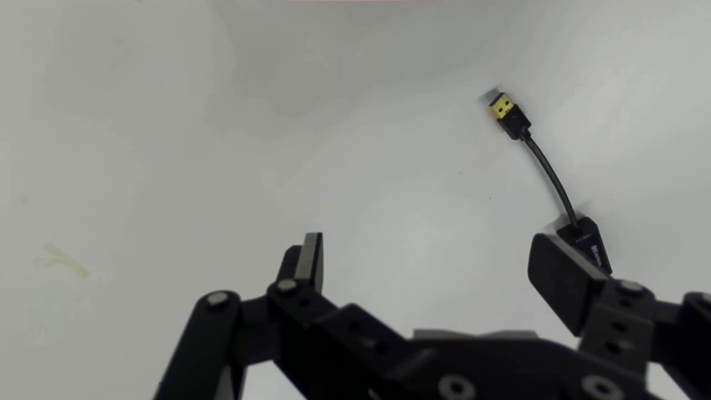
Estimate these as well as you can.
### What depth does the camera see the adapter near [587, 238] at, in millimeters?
296 millimeters

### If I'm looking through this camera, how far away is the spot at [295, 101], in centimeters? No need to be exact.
24 centimeters

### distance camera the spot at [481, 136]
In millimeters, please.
259 millimeters

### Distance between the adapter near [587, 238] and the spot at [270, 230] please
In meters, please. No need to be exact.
0.25 meters

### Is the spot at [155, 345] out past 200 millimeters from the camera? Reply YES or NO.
YES

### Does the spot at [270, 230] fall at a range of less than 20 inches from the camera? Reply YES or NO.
YES

